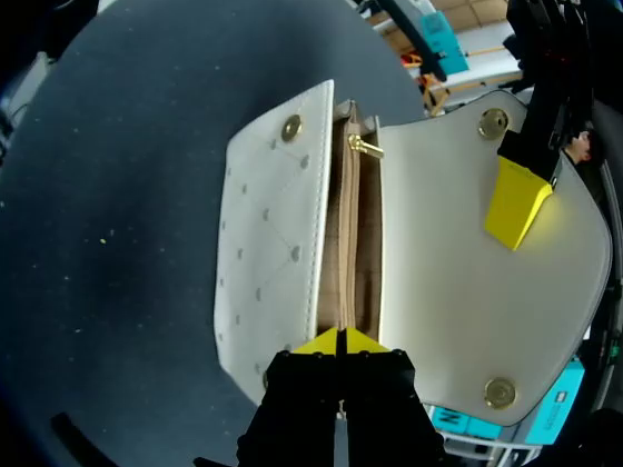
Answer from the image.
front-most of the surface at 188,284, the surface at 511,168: the surface at 511,168
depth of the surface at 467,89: 2302 millimeters
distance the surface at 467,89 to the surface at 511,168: 3627 millimeters
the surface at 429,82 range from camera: 2546 millimeters
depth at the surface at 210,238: 190 millimeters
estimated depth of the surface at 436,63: 906 millimeters
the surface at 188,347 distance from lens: 165 millimeters
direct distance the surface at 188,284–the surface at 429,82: 3671 millimeters
